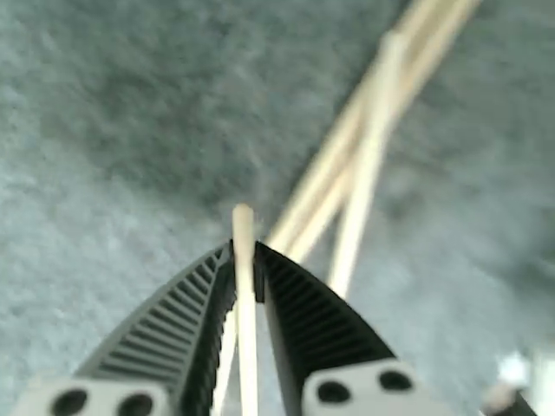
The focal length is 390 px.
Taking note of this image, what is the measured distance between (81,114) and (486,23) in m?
0.12

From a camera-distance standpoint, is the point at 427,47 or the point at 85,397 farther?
the point at 427,47

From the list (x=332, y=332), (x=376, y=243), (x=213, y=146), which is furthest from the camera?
(x=376, y=243)

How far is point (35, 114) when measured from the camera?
0.354ft

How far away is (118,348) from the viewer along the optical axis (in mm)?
86

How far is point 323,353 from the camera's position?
0.09m

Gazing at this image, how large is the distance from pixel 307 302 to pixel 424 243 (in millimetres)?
66

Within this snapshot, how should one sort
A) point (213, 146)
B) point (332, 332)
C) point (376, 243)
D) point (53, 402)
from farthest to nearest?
point (376, 243), point (213, 146), point (332, 332), point (53, 402)

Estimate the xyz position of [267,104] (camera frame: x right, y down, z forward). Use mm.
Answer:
(-3, -30, 114)

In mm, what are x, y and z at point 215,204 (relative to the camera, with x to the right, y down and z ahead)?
(-20, -1, 129)

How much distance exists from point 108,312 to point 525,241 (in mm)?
160

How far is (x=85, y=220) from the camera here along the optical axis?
0.13 m

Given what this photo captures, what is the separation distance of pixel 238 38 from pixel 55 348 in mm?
135

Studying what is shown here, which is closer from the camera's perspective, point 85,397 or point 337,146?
point 85,397

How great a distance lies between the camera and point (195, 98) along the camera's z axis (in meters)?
0.11

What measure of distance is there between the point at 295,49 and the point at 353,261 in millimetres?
78

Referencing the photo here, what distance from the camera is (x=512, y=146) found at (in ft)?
0.42

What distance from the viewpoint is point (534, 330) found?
0.17 m

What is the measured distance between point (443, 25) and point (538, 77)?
0.121ft

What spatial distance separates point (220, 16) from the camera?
101 mm

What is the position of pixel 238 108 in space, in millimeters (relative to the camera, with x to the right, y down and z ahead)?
(-11, -29, 114)

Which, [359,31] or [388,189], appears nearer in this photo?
[359,31]

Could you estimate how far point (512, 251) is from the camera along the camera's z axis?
0.15m
